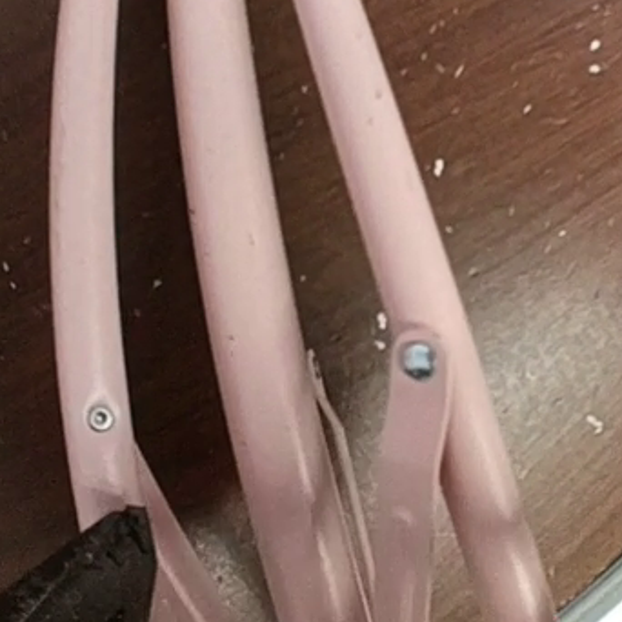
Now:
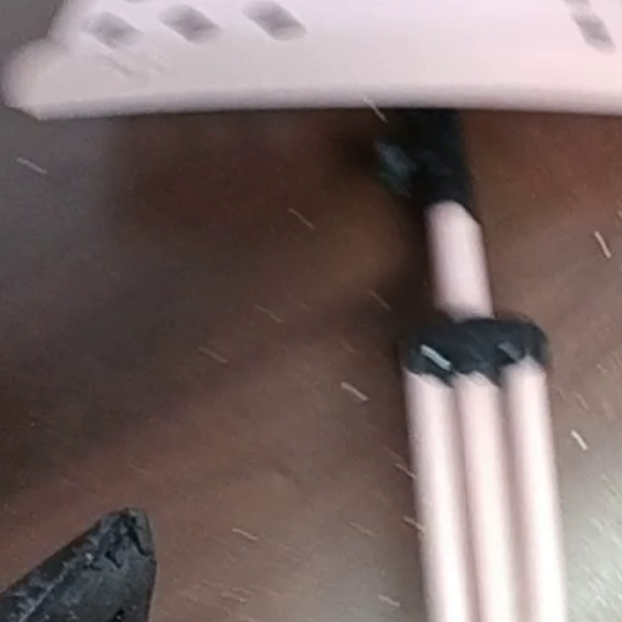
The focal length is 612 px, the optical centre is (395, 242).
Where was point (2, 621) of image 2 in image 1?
on the gripper
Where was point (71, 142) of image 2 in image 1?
out of view
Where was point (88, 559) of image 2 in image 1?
on the gripper
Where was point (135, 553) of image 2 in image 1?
on the gripper
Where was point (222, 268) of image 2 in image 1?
out of view
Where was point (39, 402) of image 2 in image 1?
out of view
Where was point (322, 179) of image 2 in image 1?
out of view
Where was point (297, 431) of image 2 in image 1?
out of view
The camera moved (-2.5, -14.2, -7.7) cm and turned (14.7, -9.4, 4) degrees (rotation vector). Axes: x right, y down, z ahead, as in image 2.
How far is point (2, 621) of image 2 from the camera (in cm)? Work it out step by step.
In image 1: it moves with the camera, so can't triangulate
Depth by eye ~ 5.5 cm
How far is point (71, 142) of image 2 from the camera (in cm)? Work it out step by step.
In image 1: out of view, so can't triangulate
Depth by eye ~ 31.6 cm
